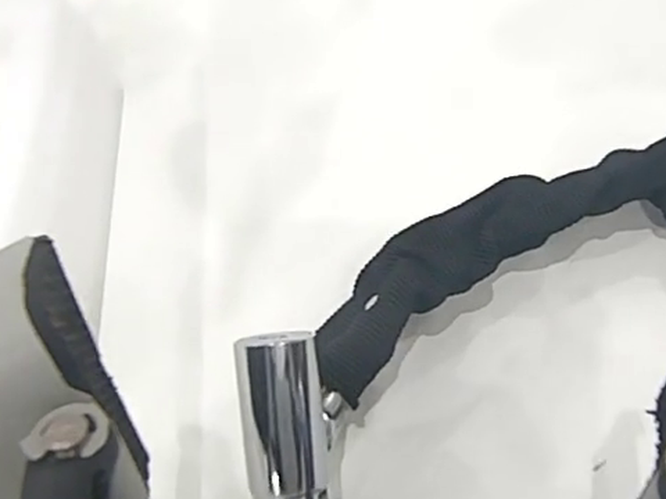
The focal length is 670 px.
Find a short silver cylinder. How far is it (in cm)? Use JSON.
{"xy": [278, 369], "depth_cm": 13.7}
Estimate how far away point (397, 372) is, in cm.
18.4
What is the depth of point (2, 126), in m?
0.203
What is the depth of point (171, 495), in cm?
17.4
